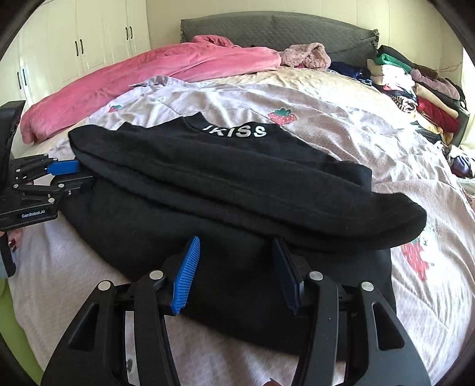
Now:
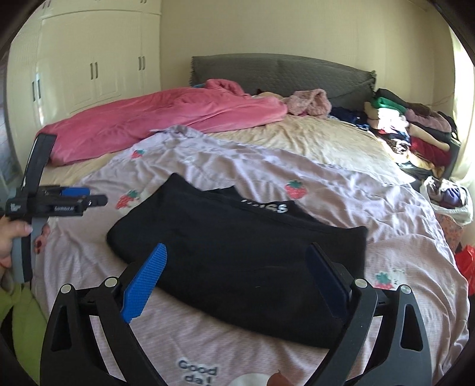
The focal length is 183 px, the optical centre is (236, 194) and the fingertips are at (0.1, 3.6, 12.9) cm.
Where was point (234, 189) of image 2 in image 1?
[200, 117]
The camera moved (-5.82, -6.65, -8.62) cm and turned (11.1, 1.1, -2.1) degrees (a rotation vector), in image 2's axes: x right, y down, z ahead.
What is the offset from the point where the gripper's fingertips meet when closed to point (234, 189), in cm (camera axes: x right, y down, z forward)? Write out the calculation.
Same point in image 1: (200, 117)
Lens distortion: too large to triangulate
Depth ≈ 38.5 cm
Right of the camera = (x − centre x) × depth ÷ focal length = (234 − 236) × 38.5 ÷ 183 = -0.4 cm
Down from the camera = (y − centre y) × depth ÷ focal length = (189 − 194) × 38.5 ÷ 183 = -1.1 cm
From the fingertips = (right, down, depth) − fingertips = (-0.4, -1.1, 38.5) − (0.1, 3.6, 12.9) = (-0.5, -4.7, 25.6) cm
Would the fingertips close on that exact spot? no
